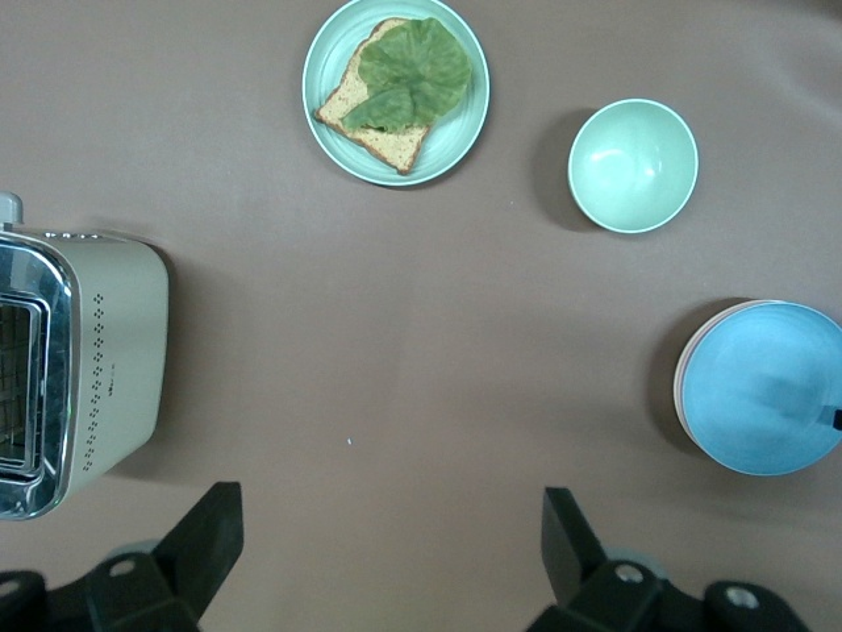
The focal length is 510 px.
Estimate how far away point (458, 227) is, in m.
0.580
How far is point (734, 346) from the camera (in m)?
0.587
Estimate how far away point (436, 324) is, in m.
0.595
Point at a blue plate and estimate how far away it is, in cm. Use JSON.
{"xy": [758, 382], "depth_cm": 59.3}
